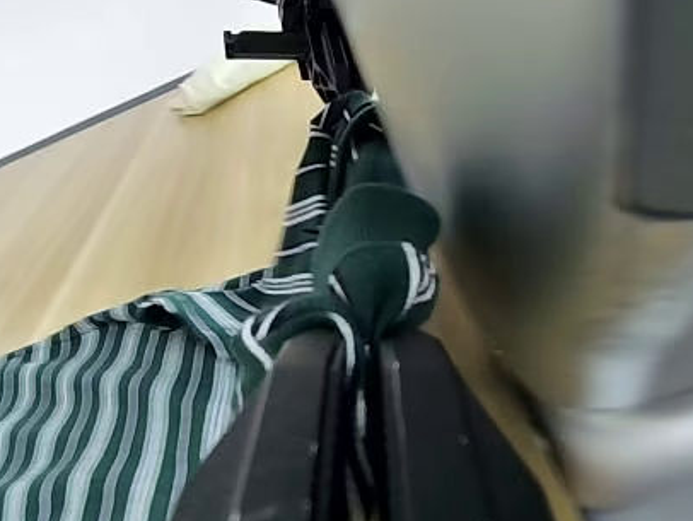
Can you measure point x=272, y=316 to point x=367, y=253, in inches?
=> Estimated: 0.8 in.
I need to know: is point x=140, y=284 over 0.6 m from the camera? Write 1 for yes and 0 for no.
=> 0
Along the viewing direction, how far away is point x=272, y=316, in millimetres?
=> Approximately 92 mm.
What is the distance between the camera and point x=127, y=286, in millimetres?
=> Roughly 378 mm from the viewpoint.
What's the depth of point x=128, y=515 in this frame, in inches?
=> Estimated at 8.0 in.
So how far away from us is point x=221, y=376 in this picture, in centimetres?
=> Roughly 25.4 cm.
